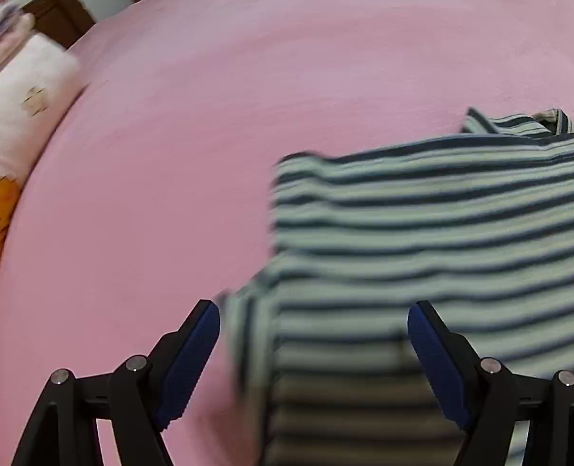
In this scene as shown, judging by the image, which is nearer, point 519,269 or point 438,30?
point 519,269

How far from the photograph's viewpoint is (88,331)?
220 mm

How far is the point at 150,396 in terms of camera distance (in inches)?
2.64

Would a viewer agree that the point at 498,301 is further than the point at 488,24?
No

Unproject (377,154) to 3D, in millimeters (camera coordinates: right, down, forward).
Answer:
(64, -56, 197)

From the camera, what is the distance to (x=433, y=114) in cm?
21.1

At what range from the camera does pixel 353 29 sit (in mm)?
303

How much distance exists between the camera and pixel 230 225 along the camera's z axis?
219mm

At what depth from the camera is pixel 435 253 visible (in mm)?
157

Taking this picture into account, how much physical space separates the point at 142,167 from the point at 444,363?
31.9 cm

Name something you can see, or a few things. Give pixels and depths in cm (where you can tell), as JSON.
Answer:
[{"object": "pale pillow", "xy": [2, 172]}, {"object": "striped shirt", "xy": [479, 248], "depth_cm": 15.0}, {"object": "pink bed", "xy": [312, 48], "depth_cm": 30.0}]

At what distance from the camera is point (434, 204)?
169 millimetres

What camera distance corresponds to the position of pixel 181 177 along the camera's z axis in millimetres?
260

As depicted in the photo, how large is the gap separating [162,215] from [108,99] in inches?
14.29

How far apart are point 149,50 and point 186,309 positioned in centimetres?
57.1

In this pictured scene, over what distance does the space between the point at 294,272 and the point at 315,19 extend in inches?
14.71

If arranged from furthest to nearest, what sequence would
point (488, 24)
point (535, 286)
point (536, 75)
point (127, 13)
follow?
point (127, 13), point (488, 24), point (536, 75), point (535, 286)

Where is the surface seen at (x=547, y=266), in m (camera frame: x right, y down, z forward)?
(0.162, 0.023, 0.129)
